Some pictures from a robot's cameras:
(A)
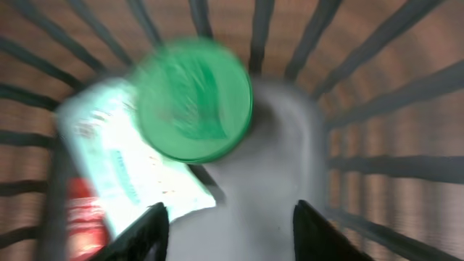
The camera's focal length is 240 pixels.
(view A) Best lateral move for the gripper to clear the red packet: right.
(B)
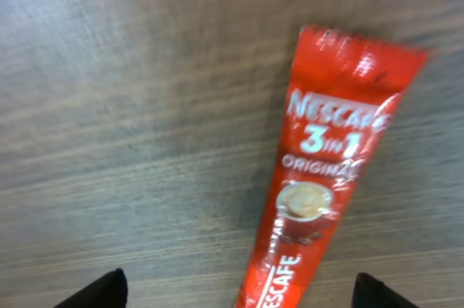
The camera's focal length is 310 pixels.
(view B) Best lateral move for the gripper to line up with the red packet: right.
